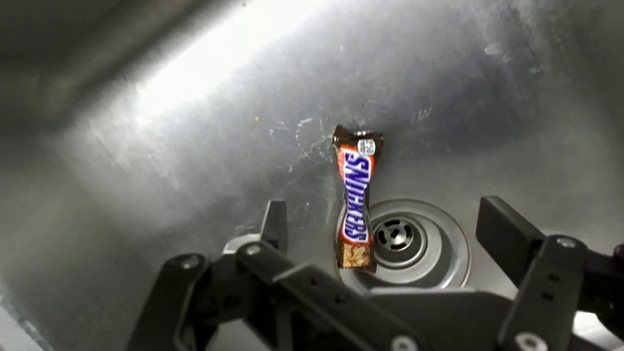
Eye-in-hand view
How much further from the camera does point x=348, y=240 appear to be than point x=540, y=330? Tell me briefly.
That's about 212 millimeters.
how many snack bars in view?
one
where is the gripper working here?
in a metal sink
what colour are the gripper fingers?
black
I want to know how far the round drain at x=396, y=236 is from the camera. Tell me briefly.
307 millimeters or so.
